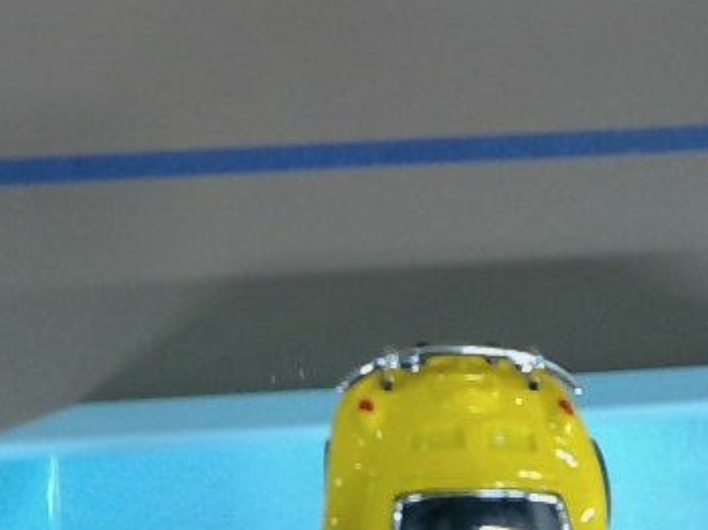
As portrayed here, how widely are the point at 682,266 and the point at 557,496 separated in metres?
0.210

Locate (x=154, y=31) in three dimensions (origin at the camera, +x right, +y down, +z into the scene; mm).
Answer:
(-74, -87, 343)

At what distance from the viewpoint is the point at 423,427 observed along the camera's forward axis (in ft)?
0.552

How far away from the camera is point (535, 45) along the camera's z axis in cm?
34.2

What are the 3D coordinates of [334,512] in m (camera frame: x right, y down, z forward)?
(-0.003, 0.046, 0.178)

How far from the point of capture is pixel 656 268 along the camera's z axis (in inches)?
13.63

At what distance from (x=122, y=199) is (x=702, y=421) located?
0.753 feet

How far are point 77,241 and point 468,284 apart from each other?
0.475 ft

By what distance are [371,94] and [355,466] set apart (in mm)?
197

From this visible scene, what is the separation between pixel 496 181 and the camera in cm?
34.5

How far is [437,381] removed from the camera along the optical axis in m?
0.174

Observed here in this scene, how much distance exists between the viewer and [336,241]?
1.137 ft

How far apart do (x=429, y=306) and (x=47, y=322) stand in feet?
0.461

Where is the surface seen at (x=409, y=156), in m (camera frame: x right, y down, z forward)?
(0.021, -0.040, 0.345)

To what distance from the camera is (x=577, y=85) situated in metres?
0.343

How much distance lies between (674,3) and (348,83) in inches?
4.99

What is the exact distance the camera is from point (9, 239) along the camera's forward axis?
0.348m

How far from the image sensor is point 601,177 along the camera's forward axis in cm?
34.5
